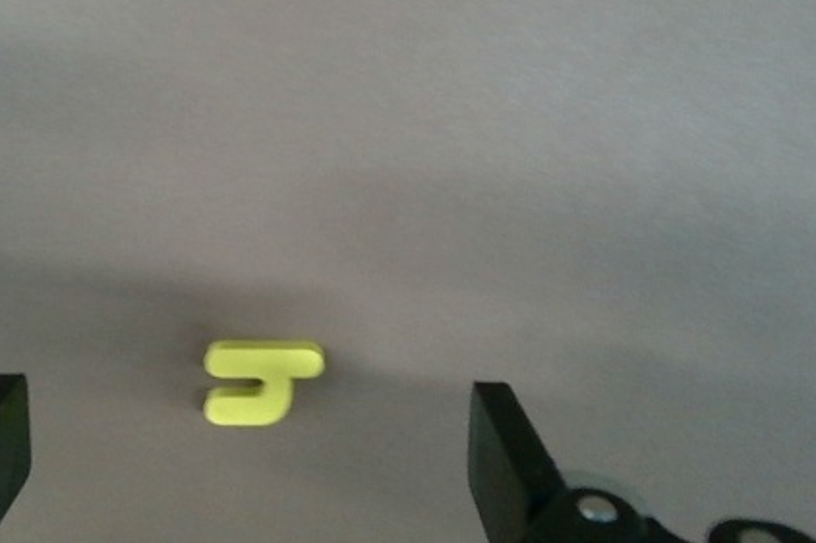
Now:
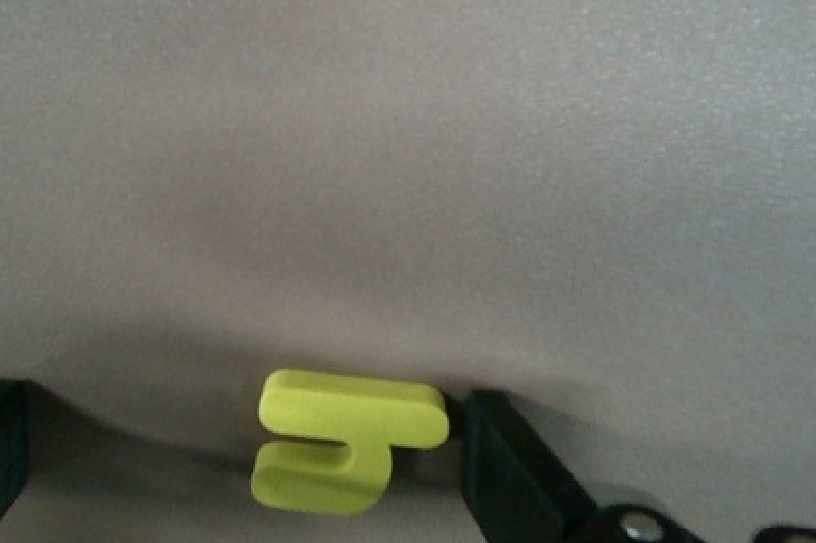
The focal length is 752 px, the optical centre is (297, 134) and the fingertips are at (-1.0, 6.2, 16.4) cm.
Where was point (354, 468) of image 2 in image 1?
[269, 394]
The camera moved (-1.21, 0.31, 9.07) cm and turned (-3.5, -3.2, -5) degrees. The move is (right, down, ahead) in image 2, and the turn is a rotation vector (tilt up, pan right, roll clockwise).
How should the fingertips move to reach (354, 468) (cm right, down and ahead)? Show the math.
Match in image 1: (269, 394)
Lens distortion: small
Without the rotation = (269, 394) rotated by (3.5, 3.2, 5) degrees = (291, 342)
Shift in y = 342 - 468 = -126 px
Pixels from centre = 342 - 134 = 208 px
Depth = (focal length * move down - pixels from centre * move ahead) / shift = (752 * 0.31 - 208 * 9.07) / (-126) = (233.12 - 1886.56) / (-126) = -1653.44 / (-126) = 13.1 cm
Right of the camera = (x - centre x) * depth / focal length = (354 - 297) * 13.1 / 752 = 1.0 cm
Down from the camera = (y - centre y) * depth / focal length = (468 - 134) * 13.1 / 752 = 5.8 cm
Offset = (right, down, depth) - fingertips = (1.0, 5.8, 13.1) - (-1.0, 6.2, 16.4) = (2.0, -0.4, -3.3) cm
If I closed now, would that point be between the fingertips? maybe
